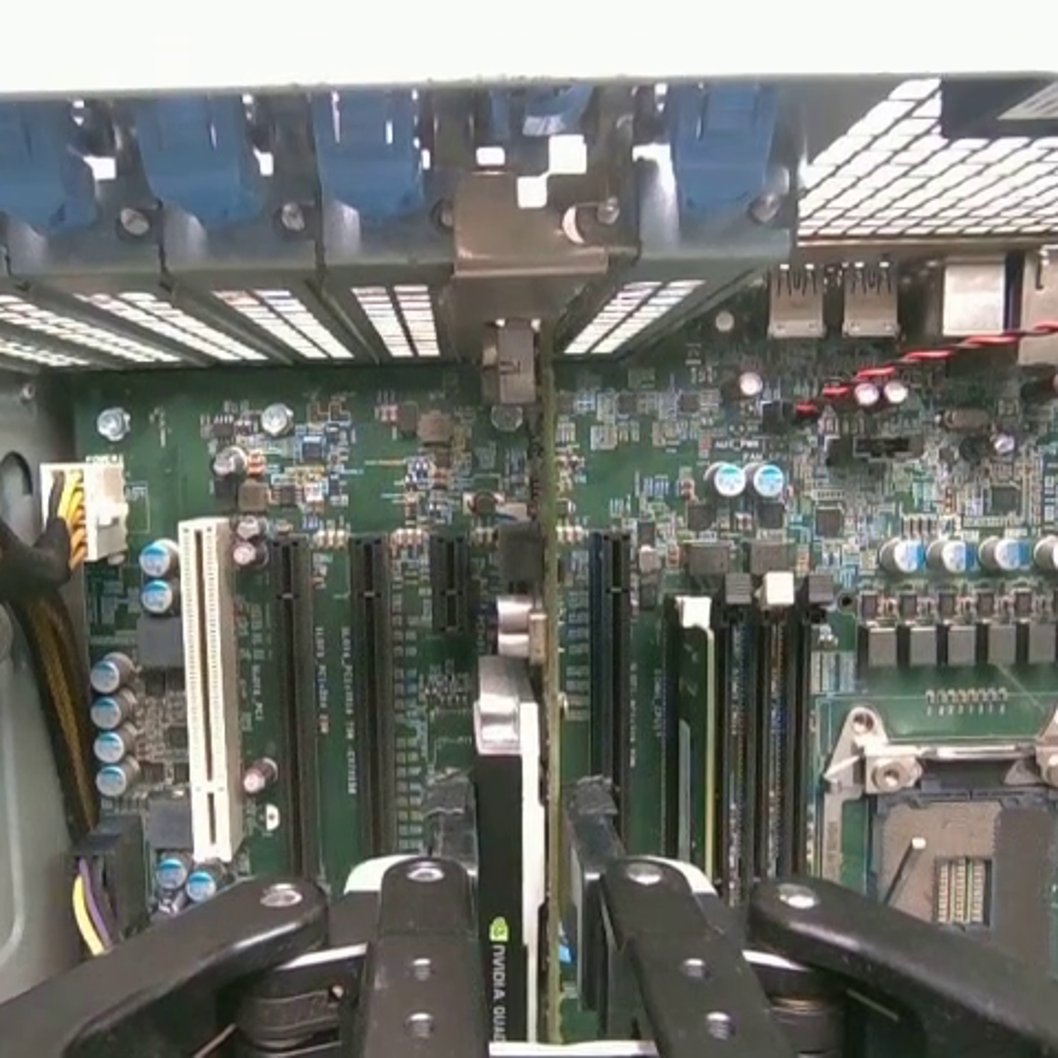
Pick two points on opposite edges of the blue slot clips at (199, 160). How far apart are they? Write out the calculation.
Actual size ~ 1.2 cm
Edges: (147, 173), (250, 149)
Size in the image = sqrt((250 - 147)**2 + (173 - 149)**2) = 106 px
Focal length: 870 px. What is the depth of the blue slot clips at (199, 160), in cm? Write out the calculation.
Distance from the camera = focal length * actual size / size in the image = 870 * 1.2 / 106 = 9.8 cm
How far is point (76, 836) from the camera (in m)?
0.23
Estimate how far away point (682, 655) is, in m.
0.21
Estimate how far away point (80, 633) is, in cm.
22.2
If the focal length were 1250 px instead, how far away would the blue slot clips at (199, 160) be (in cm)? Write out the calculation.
Distance from the camera = focal length * actual size / size in the image = 1250 * 1.2 / 106 = 14.2 cm
